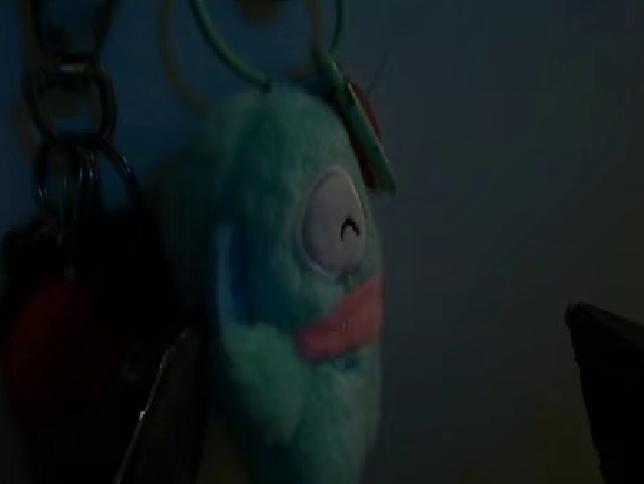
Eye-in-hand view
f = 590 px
farther from lens, the spot at pixel (x=179, y=385) or the spot at pixel (x=122, y=57): The spot at pixel (x=122, y=57)
farther object (the spot at pixel (x=296, y=65) | the spot at pixel (x=246, y=394)): The spot at pixel (x=296, y=65)
the spot at pixel (x=316, y=57) distance from lens: 15.3 centimeters
the spot at pixel (x=122, y=57) to the spot at pixel (x=246, y=394) dist: 8.2 centimeters
the spot at pixel (x=56, y=118) z-depth: 13.1 centimeters
the spot at pixel (x=318, y=161) camera range: 11.1 centimeters
